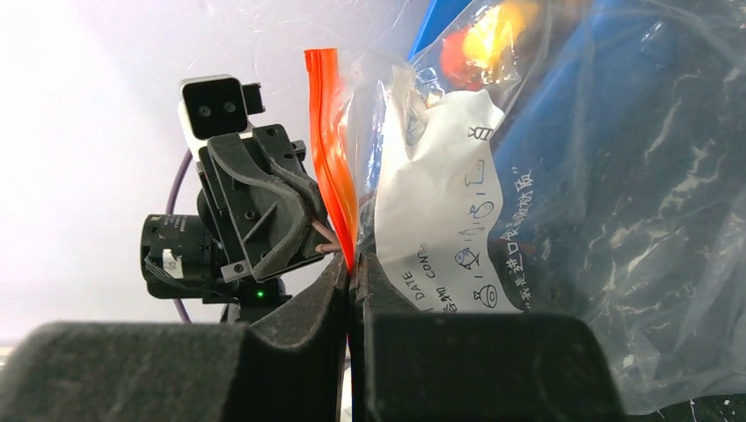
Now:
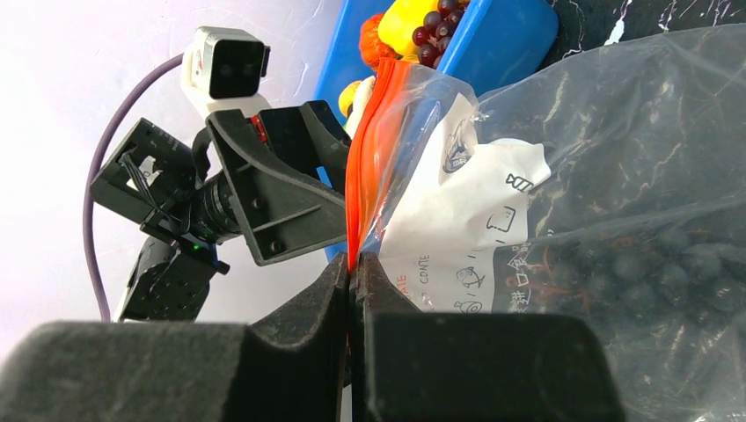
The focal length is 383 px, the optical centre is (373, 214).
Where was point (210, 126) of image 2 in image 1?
moved
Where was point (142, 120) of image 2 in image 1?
moved
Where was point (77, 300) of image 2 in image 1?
hidden
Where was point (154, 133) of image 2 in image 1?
moved
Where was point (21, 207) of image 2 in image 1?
[117, 201]
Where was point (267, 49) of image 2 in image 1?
moved
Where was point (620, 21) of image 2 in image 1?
out of view
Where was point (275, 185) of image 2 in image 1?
moved
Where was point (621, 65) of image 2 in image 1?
out of view
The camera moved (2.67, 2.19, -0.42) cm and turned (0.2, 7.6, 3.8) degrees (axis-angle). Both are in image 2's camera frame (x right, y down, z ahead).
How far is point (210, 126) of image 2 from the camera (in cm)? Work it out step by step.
In image 1: it moved, so can't triangulate
Depth ≈ 23.3 cm
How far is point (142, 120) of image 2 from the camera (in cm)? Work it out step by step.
In image 1: it moved, so can't triangulate
Depth ≈ 27.2 cm
